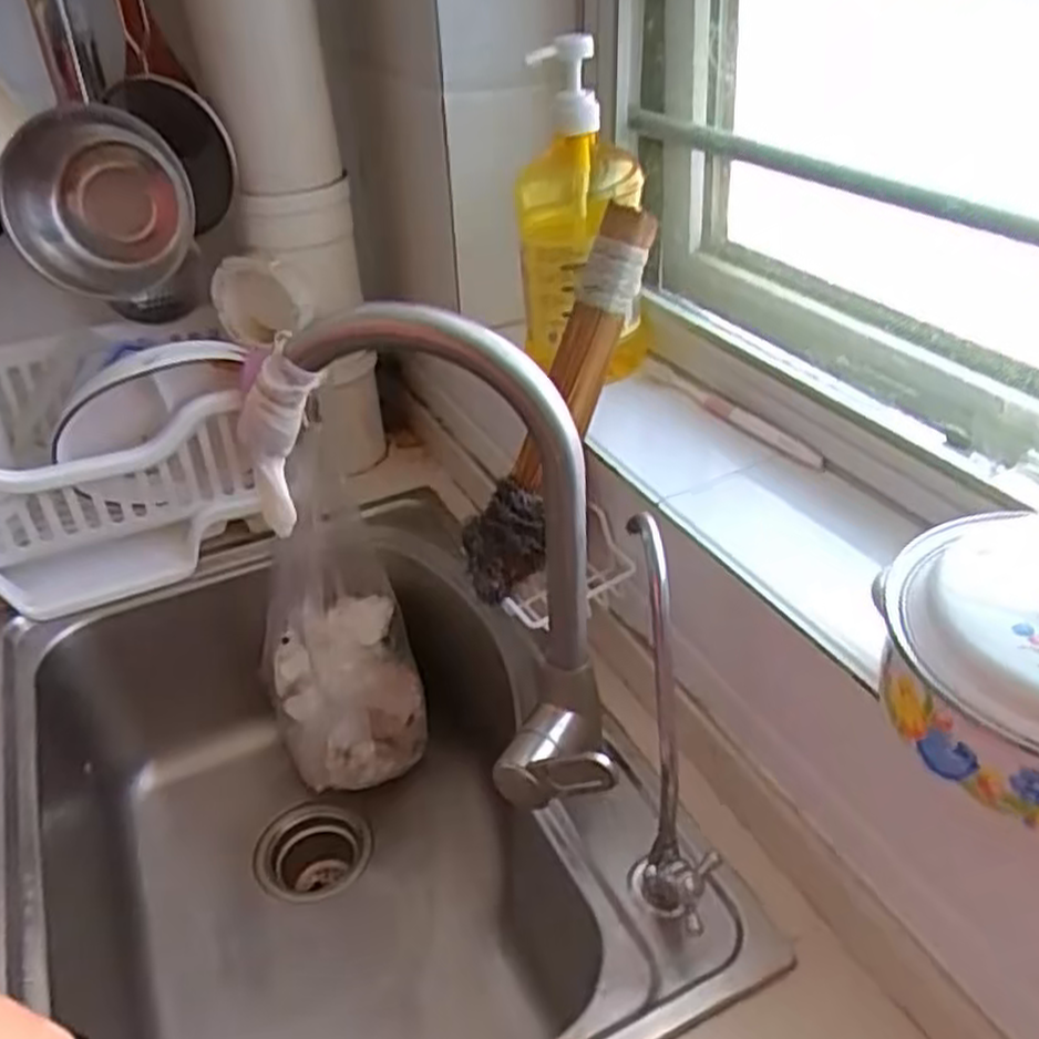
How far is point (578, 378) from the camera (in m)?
0.646
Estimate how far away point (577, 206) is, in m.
0.654
